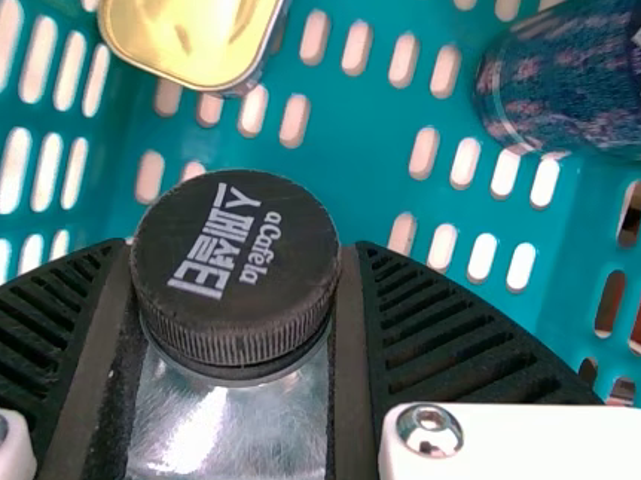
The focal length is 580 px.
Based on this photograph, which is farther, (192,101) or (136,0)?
(192,101)

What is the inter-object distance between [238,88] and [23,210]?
0.271ft

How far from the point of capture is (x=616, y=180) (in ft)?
0.755

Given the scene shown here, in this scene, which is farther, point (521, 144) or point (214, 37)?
point (521, 144)

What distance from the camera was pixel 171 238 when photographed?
0.359ft

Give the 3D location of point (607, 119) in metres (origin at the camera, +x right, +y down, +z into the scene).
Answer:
(0.078, -0.033, 0.161)

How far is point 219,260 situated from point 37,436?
44 mm

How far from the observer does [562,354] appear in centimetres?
24.0

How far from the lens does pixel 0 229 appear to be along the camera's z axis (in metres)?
0.165

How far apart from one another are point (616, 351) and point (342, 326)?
15.4cm

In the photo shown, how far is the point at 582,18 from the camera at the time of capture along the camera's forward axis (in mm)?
165

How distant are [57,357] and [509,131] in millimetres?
186

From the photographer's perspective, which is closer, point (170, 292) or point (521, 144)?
point (170, 292)

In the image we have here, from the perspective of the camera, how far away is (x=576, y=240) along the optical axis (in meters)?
0.246

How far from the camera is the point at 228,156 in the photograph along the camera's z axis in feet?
0.778

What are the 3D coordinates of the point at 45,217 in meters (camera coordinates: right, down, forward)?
(-0.093, -0.007, 0.189)

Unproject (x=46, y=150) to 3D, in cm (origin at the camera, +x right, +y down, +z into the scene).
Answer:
(-8.8, -2.9, 17.9)

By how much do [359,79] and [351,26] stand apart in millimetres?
22

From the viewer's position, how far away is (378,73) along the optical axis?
0.779ft

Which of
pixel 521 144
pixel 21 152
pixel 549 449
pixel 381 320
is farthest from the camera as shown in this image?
pixel 521 144

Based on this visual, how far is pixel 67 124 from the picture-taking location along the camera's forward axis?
0.187 meters

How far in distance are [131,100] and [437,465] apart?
0.658 ft

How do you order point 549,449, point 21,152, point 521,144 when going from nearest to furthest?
point 549,449 → point 21,152 → point 521,144
